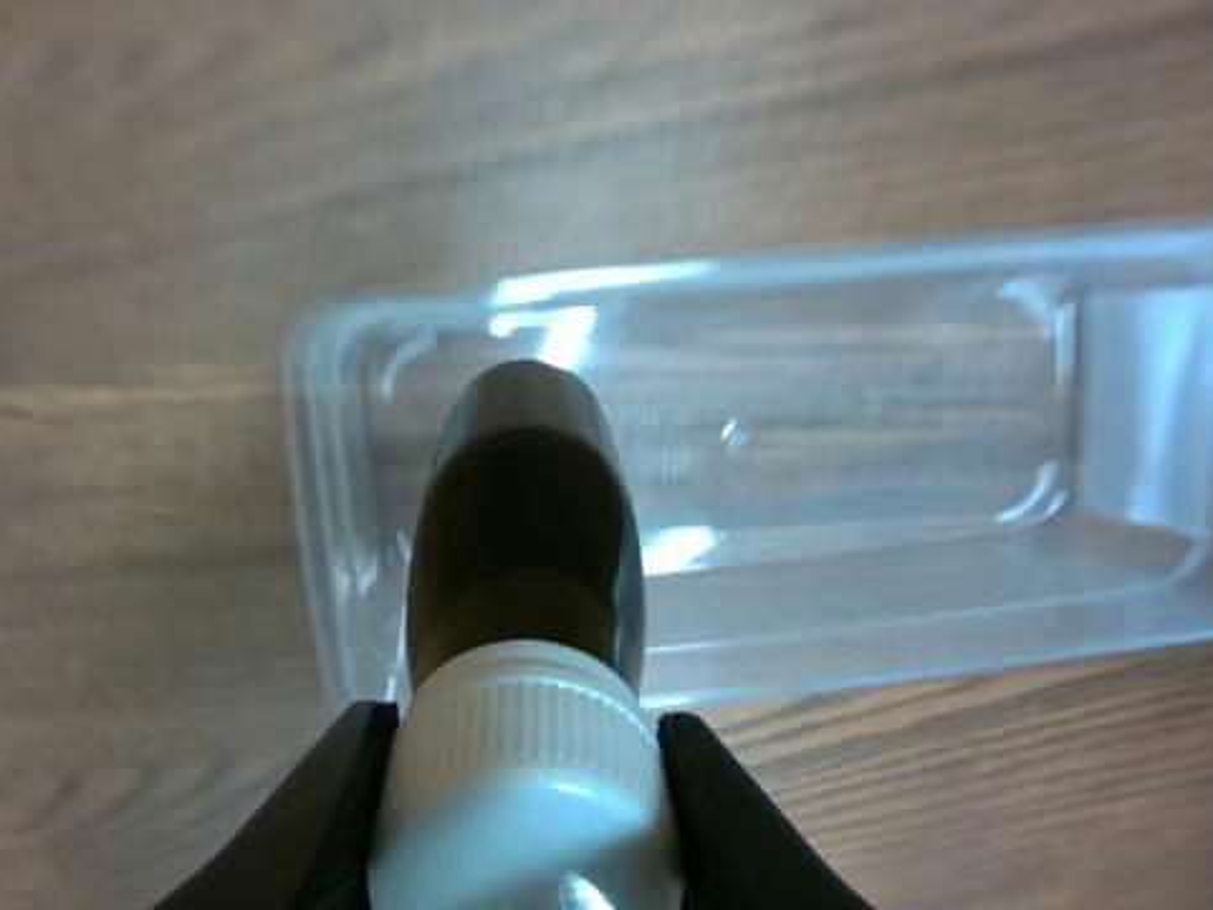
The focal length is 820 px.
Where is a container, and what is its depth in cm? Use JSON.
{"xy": [969, 441], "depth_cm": 35.3}
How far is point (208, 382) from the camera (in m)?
0.318
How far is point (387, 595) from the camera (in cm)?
33.9
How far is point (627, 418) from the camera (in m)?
0.336
